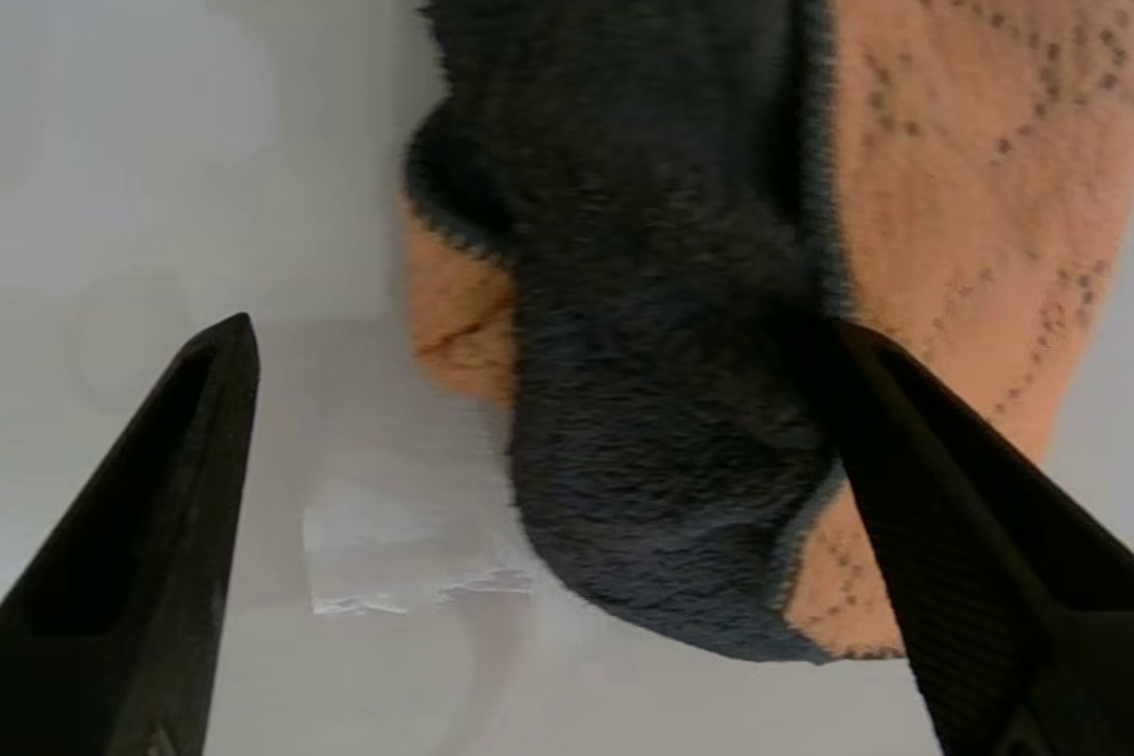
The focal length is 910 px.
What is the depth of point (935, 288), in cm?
13.4
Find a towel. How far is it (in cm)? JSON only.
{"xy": [864, 40], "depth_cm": 12.3}
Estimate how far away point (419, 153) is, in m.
0.137
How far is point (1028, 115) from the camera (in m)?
0.135
